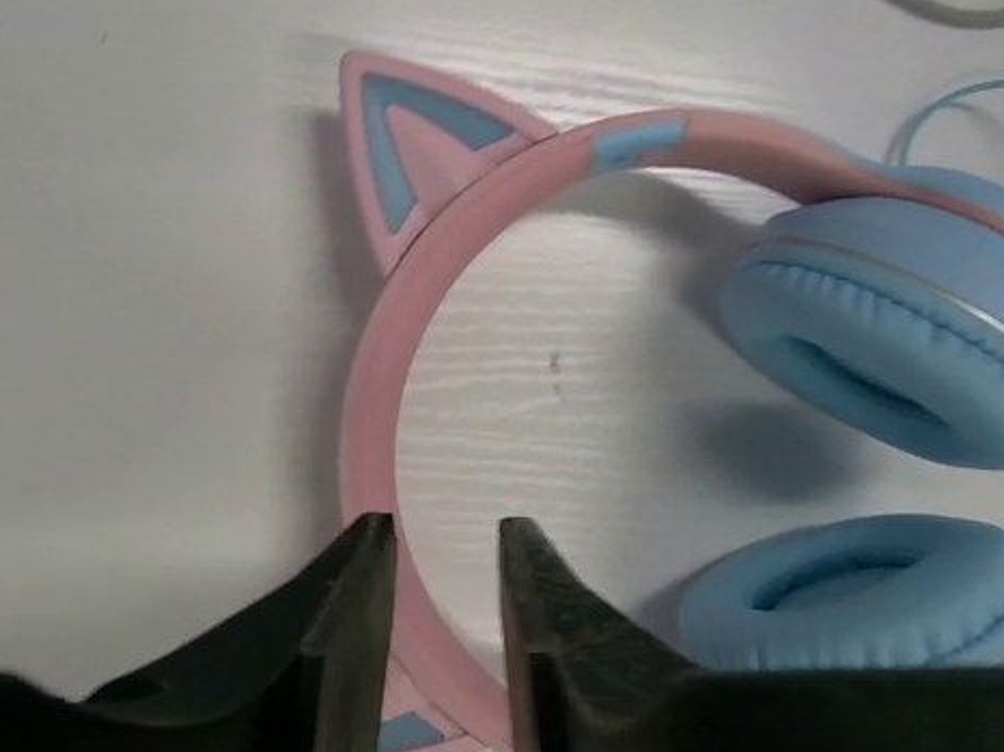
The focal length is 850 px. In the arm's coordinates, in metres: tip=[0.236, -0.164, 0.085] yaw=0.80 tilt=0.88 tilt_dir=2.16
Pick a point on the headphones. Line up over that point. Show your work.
Headphones: at (916, 302)
Where the gripper would land: (392, 496)
Error right in the picture ~ 0.106 m
Error up in the picture ~ 0.044 m
Picture right, in the arm's axes = (cos(yaw), sin(yaw)) = (cos(0.80), sin(0.80)) = (0.697, 0.717)
Picture up, in the arm's axes = (-sin(yaw), cos(yaw)) = (-0.717, 0.697)
Move = error right * picture right + error up * picture up = 0.106 * (0.697, 0.717) + 0.044 * (-0.717, 0.697) = (0.042, 0.107) m
Goal = tip + move = (0.236, -0.164) + (0.042, 0.107) = (0.278, -0.057) m
Length of the move = sqrt(0.042**2 + 0.107**2) = 0.115 m
Already lined up (within 0.02 m)? 0.115 >= 0.02, so no
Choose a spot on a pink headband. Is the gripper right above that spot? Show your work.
Pink headband: at (453, 162)
Where the gripper would land: (392, 496)
Error right in the picture ~ 0.013 m
Error up in the picture ~ 0.078 m
Picture right, in the arm's axes = (cos(yaw), sin(yaw)) = (cos(0.80), sin(0.80)) = (0.697, 0.717)
Picture up, in the arm's axes = (-sin(yaw), cos(yaw)) = (-0.717, 0.697)
Move = error right * picture right + error up * picture up = 0.013 * (0.697, 0.717) + 0.078 * (-0.717, 0.697) = (-0.047, 0.064) m
Goal = tip + move = (0.236, -0.164) + (-0.047, 0.064) = (0.189, -0.100) m
Length of the move = sqrt((-0.047)**2 + 0.064**2) = 0.079 m
Lined up (within 0.02 m)? 0.079 >= 0.02, so no
